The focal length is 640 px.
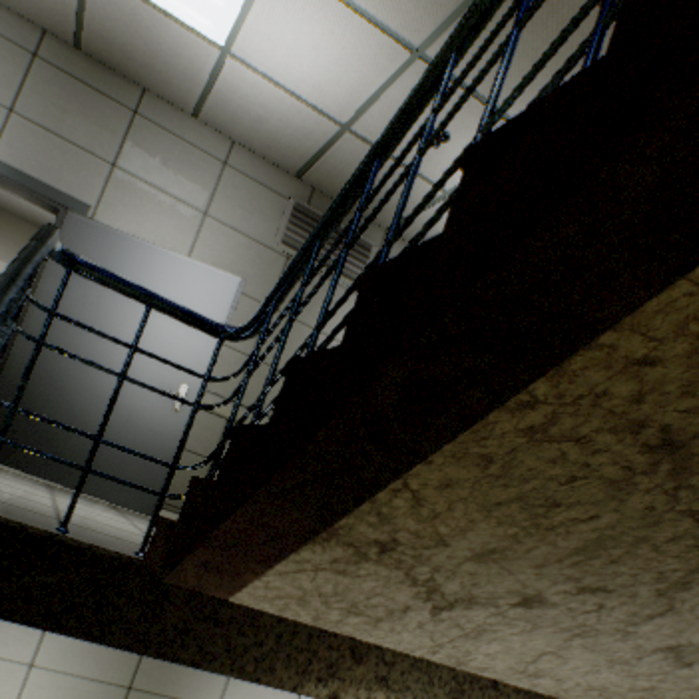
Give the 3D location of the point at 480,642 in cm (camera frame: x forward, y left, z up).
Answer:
(211, -46, -102)

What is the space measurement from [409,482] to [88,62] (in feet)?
17.2

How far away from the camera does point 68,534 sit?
2191 mm

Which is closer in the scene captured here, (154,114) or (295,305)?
(295,305)

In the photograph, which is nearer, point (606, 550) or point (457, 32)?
point (606, 550)

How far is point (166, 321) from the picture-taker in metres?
5.00

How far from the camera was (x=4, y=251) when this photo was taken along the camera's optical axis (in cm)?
941

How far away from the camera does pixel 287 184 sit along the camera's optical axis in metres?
6.07

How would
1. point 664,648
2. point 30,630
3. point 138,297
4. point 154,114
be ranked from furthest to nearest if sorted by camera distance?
point 154,114, point 30,630, point 138,297, point 664,648

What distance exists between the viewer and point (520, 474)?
1382mm

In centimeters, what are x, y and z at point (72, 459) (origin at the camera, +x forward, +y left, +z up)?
(460, 210, -84)

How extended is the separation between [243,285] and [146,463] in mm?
1628

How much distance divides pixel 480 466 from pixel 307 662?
141 centimetres

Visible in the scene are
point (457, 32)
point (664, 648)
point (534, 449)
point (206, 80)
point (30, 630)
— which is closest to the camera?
point (534, 449)

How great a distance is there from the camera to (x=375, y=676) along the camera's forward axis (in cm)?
243

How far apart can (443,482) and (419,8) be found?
134 inches

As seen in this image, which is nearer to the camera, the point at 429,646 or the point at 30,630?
the point at 429,646

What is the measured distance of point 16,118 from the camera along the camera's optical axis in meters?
5.09

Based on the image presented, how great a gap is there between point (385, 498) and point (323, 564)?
404mm

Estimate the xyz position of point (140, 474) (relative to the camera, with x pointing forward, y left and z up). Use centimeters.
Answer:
(467, 161, -97)

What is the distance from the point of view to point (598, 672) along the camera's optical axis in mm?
2262

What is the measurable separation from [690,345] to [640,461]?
1.07 ft

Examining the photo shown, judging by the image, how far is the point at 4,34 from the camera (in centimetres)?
515
